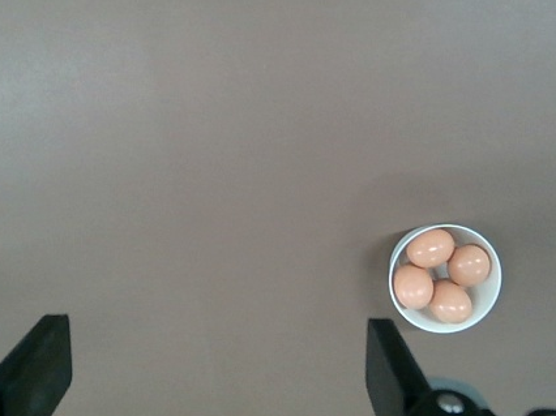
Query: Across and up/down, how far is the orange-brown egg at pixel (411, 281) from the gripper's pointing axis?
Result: Right: 18 centimetres and down: 13 centimetres.
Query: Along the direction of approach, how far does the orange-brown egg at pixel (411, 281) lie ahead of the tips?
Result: Roughly 35 centimetres.
